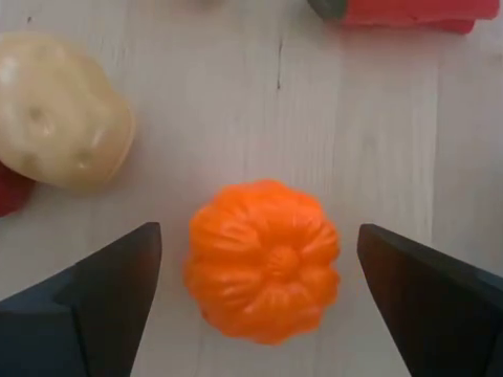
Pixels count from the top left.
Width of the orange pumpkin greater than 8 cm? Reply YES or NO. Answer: NO
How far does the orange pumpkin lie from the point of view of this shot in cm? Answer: 9.9 cm
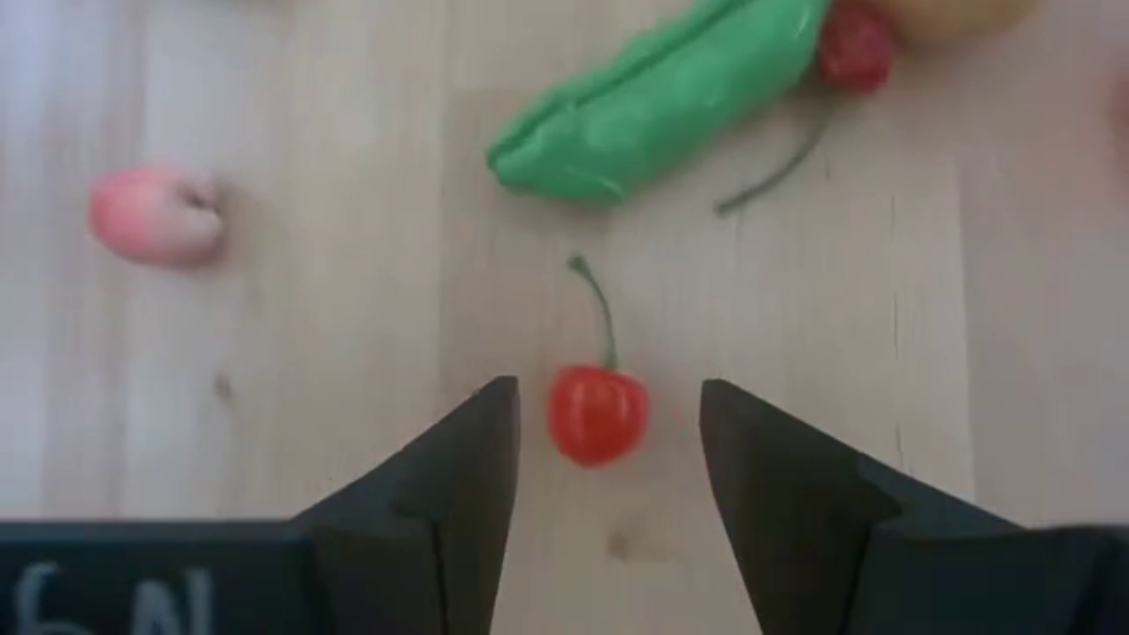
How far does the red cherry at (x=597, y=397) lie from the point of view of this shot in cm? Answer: 13.7 cm
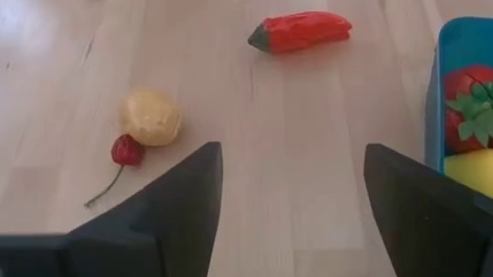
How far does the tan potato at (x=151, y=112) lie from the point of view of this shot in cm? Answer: 28.1 cm
